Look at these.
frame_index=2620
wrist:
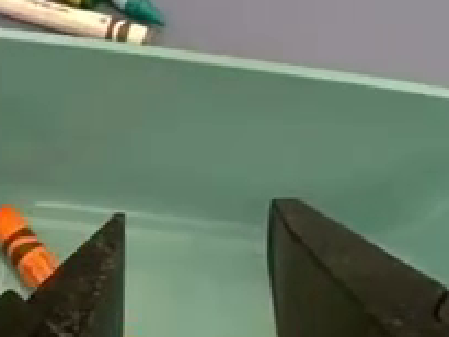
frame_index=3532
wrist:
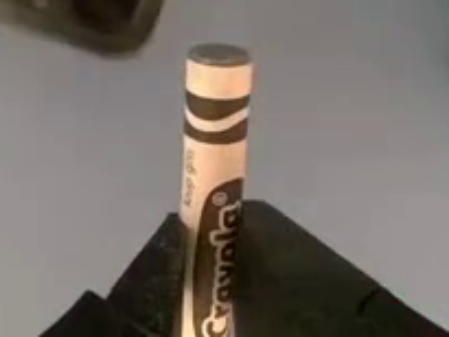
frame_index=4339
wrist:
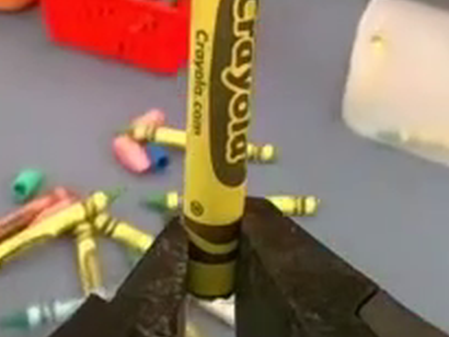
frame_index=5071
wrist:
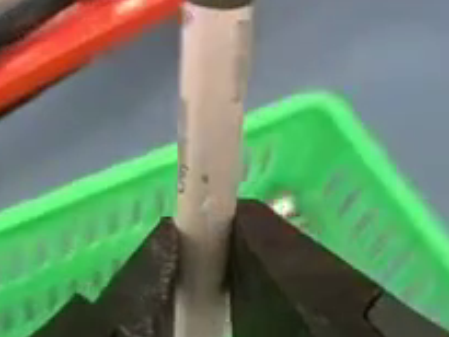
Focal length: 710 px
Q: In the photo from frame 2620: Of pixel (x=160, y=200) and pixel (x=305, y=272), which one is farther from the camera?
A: Pixel (x=160, y=200) is more distant.
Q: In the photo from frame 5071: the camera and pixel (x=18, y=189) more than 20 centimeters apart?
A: Yes.
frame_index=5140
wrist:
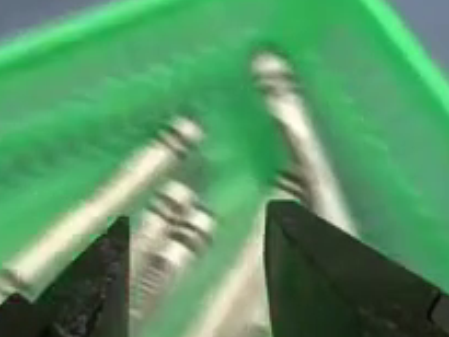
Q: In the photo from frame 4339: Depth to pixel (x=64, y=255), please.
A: Estimated at 33.3 centimeters.
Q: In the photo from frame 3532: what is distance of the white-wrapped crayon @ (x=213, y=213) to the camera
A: The depth is 9.5 centimeters.
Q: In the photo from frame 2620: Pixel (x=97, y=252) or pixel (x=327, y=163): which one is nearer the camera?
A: Should be pixel (x=97, y=252).
